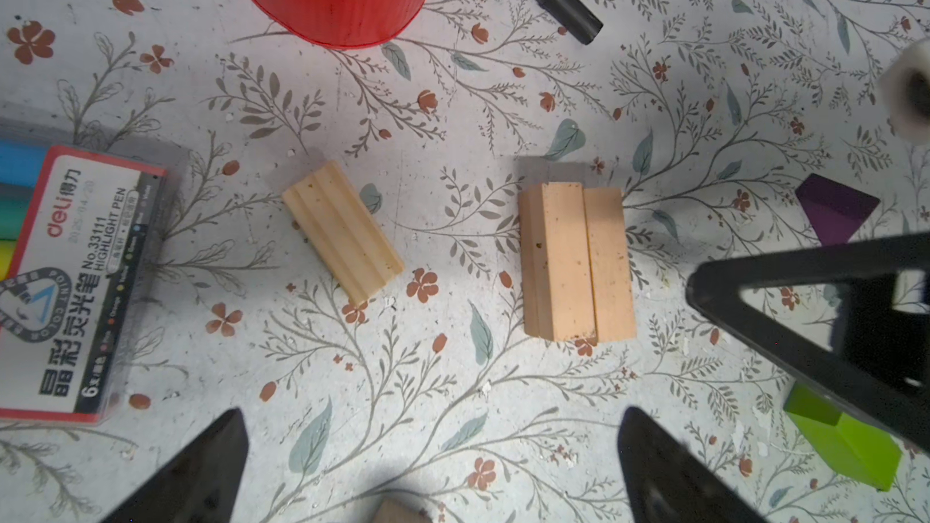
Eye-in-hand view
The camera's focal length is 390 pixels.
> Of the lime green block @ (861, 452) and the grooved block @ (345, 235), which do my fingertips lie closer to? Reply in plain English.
Closer one's the grooved block.
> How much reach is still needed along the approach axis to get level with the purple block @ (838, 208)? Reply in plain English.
Roughly 18.6 centimetres.
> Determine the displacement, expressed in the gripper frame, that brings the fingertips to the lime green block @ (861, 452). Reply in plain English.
Move 27.5 centimetres right, 15.1 centimetres down and 9.0 centimetres forward.
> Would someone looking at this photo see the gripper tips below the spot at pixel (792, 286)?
Yes.
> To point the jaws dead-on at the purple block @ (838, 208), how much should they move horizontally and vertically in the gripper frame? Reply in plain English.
The alignment correction needed for the purple block @ (838, 208) in the gripper's frame is 29.8 centimetres right and 3.7 centimetres down.
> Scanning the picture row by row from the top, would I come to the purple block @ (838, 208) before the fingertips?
Yes.
